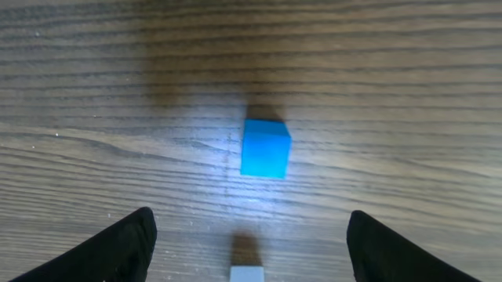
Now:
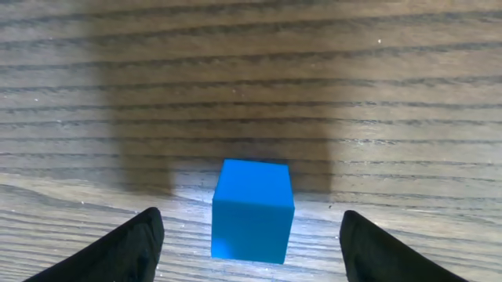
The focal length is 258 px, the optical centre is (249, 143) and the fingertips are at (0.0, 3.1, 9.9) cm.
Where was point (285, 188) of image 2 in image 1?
[285, 131]
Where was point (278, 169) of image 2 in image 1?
[279, 125]
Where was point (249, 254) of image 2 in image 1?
[265, 170]
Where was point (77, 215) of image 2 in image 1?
[138, 163]
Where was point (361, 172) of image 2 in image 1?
[332, 128]
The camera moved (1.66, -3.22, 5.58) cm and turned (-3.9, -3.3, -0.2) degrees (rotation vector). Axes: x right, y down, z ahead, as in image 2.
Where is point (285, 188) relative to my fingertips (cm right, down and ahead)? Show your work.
Match in image 1: (285, 131)
Lens distortion: small
Without the rotation = (285, 131) rotated by (3.9, 3.3, 0.2) degrees = (301, 113)
Disparity in y = 113 − 188 = -75 px
Pixels from centre = 113 − 143 = -30 px
Depth = (focal length × move down − pixels from centre × move ahead) ÷ disparity = (258 × (-3.22) − (-30) × 5.58) ÷ (-75) = (-830.76 − (-167.4)) ÷ (-75) = -663.36 ÷ (-75) = 8.8 cm
Right of the camera = (x − centre x) × depth ÷ focal length = (285 − 249) × 8.8 ÷ 258 = 1.2 cm
Down from the camera = (y − centre y) × depth ÷ focal length = (188 − 143) × 8.8 ÷ 258 = 1.5 cm
From the fingertips = (right, down, depth) − fingertips = (1.2, 1.5, 8.8) − (0.0, 3.1, 9.9) = (1.2, -1.6, -1.1) cm
Between the fingers? no
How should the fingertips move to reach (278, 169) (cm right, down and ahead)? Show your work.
Match in image 1: (279, 125)
Lens distortion: small
Without the rotation = (279, 125) rotated by (3.9, 3.3, 0.2) degrees = (295, 107)
Disparity in y = 107 − 169 = -62 px
Pixels from centre = 107 − 143 = -36 px
Depth = (focal length × move down − pixels from centre × move ahead) ÷ disparity = (258 × (-3.22) − (-36) × 5.58) ÷ (-62) = (-830.76 − (-200.88)) ÷ (-62) = -629.88 ÷ (-62) = 10.2 cm
Right of the camera = (x − centre x) × depth ÷ focal length = (278 − 249) × 10.2 ÷ 258 = 1.1 cm
Down from the camera = (y − centre y) × depth ÷ focal length = (169 − 143) × 10.2 ÷ 258 = 1.0 cm
From the fingertips = (right, down, depth) − fingertips = (1.1, 1.0, 10.2) − (0.0, 3.1, 9.9) = (1.1, -2.1, 0.3) cm
Between the fingers? maybe
